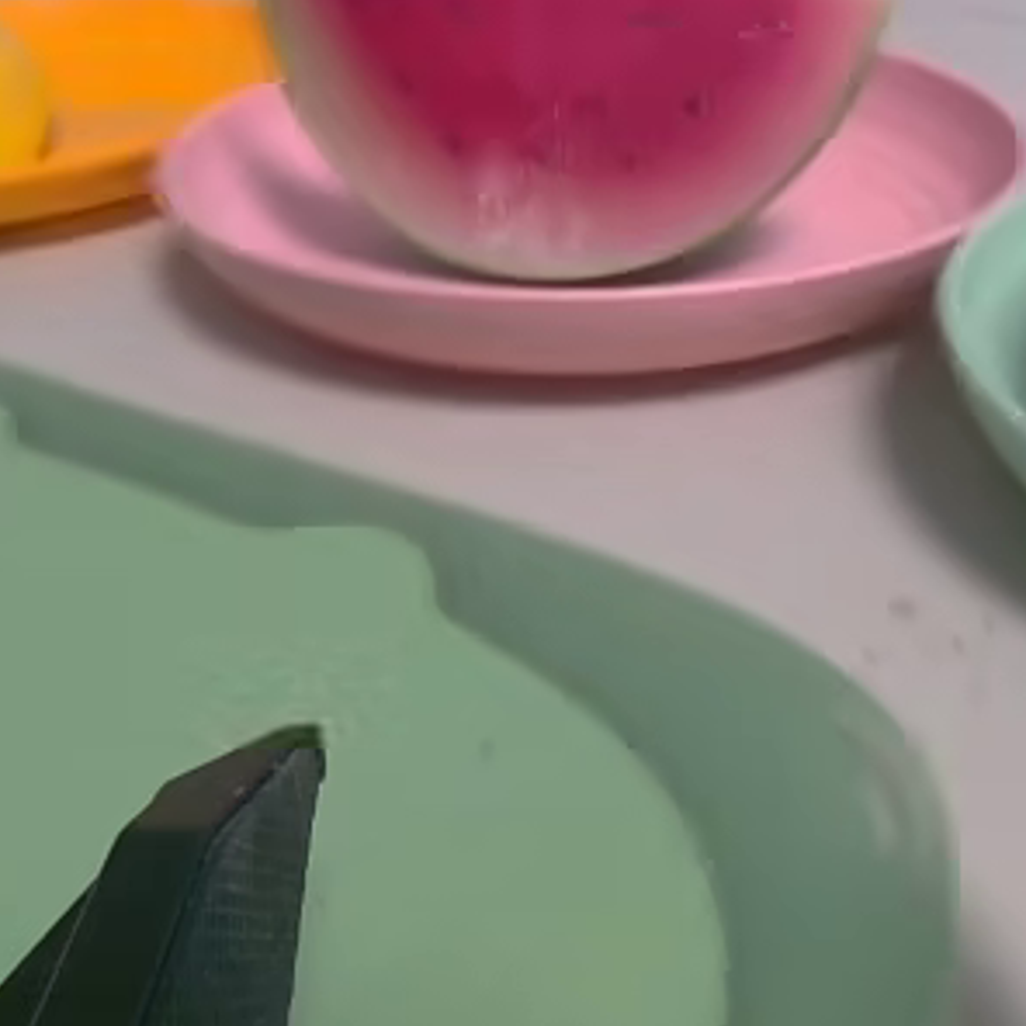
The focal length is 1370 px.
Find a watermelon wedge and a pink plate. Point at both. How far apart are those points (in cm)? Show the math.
Watermelon wedge: at (545, 119), depth ≈ 26.6 cm
Pink plate: at (306, 275), depth ≈ 25.8 cm
Gap across the image ≈ 5.6 cm
Depth gap = 26.6 - 25.8 = 0.8 cm
Distance = √(gap across the image² + depth gap²) = √(5.6² + 0.8²) = 5.7 cm
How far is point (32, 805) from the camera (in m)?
0.18
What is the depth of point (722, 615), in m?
0.20
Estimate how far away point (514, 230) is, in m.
0.27
